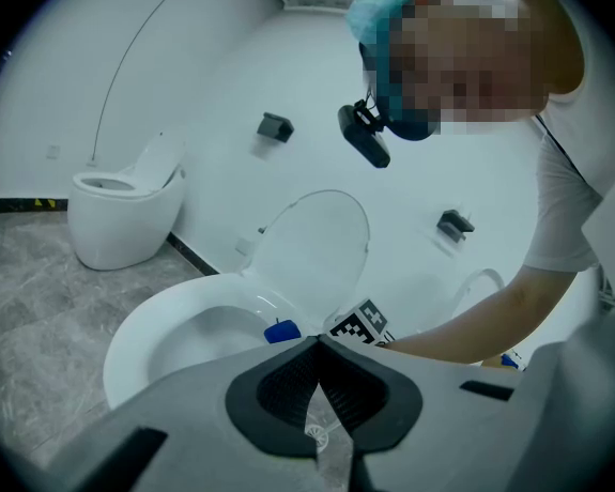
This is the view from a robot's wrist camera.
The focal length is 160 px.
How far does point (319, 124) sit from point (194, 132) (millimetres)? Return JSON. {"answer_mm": 974}
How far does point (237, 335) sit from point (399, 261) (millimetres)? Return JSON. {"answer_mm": 816}
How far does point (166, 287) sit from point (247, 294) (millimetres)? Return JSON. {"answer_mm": 683}
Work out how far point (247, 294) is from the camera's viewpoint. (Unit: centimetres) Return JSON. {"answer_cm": 43.0}
